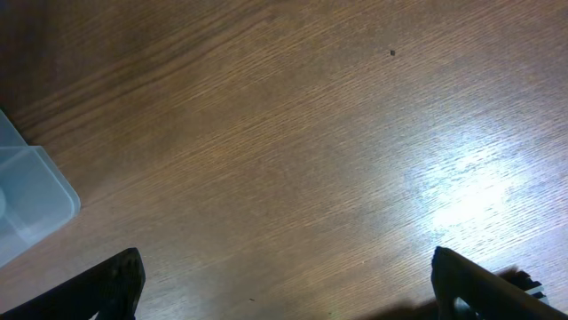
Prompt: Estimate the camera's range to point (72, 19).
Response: 9.7in

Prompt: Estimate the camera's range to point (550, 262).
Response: 11.1in

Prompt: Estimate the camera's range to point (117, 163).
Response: 10.7in

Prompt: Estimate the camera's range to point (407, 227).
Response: 10.9in

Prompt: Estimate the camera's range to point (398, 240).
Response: 11.0in

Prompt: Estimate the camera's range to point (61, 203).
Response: 11.0in

